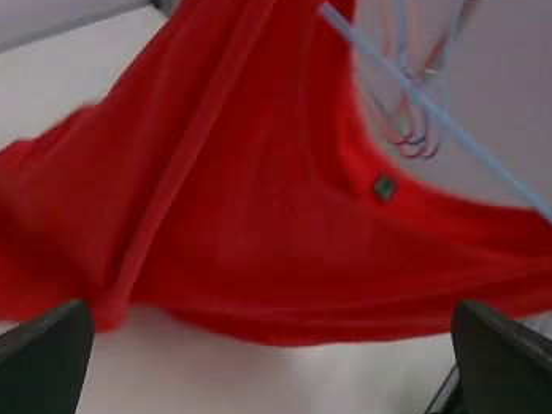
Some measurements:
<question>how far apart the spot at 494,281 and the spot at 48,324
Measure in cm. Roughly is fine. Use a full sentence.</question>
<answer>Between the spot at 494,281 and the spot at 48,324, the distance is 30 cm.</answer>
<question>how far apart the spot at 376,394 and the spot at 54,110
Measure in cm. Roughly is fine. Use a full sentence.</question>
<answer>Between the spot at 376,394 and the spot at 54,110, the distance is 53 cm.</answer>
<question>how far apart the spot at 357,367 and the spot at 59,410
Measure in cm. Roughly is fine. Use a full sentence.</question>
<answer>Between the spot at 357,367 and the spot at 59,410, the distance is 62 cm.</answer>
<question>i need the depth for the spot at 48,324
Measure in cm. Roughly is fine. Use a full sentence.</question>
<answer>The estimated depth of the spot at 48,324 from the camera is 12 cm.</answer>
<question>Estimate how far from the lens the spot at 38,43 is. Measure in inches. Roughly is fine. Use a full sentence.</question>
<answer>The depth of the spot at 38,43 is 34 in.</answer>
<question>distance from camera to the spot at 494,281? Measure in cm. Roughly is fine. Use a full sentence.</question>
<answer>In camera coordinates, the spot at 494,281 has a depth of 37 cm.</answer>
